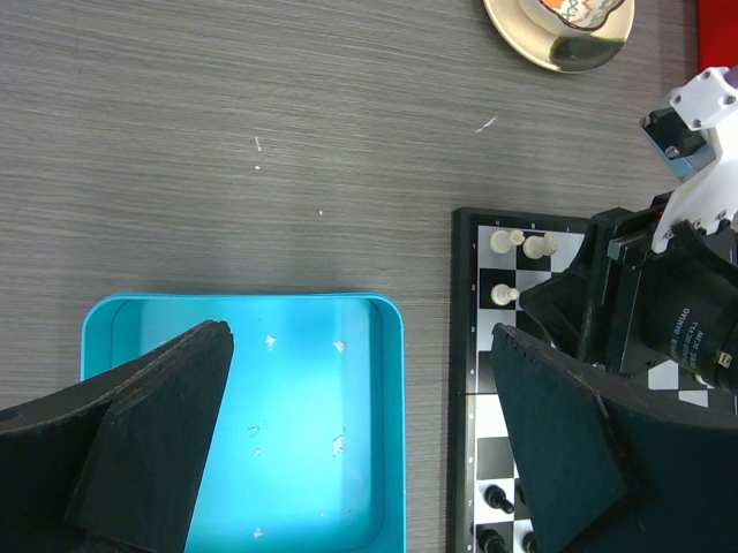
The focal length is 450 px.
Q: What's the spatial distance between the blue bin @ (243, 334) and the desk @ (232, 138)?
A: 140 mm
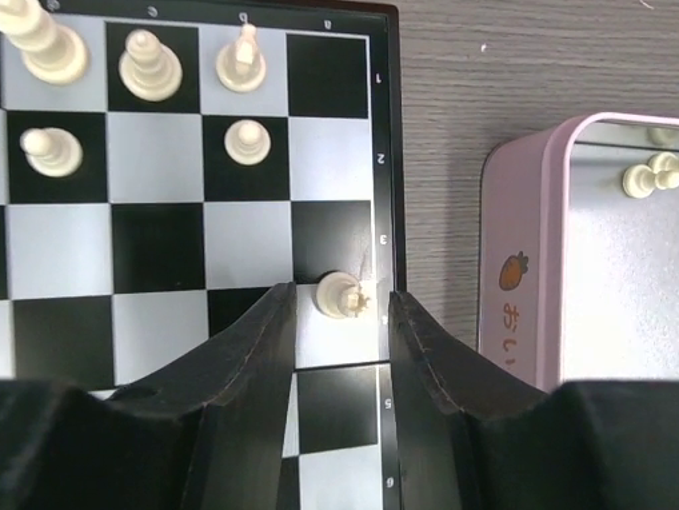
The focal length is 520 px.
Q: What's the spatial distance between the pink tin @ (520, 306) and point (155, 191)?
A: 142 mm
